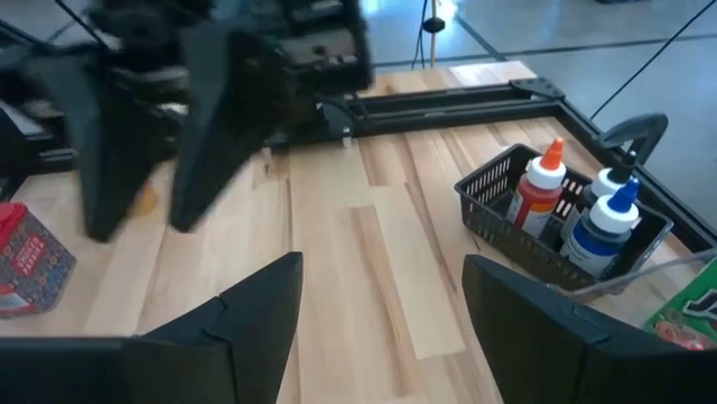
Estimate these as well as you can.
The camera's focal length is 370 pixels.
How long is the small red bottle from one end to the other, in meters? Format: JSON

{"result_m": 0.085}

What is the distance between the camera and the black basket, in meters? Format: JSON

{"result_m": 0.386}

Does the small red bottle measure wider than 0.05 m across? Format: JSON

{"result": false}

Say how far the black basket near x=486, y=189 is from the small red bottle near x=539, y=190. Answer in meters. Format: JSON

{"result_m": 0.086}

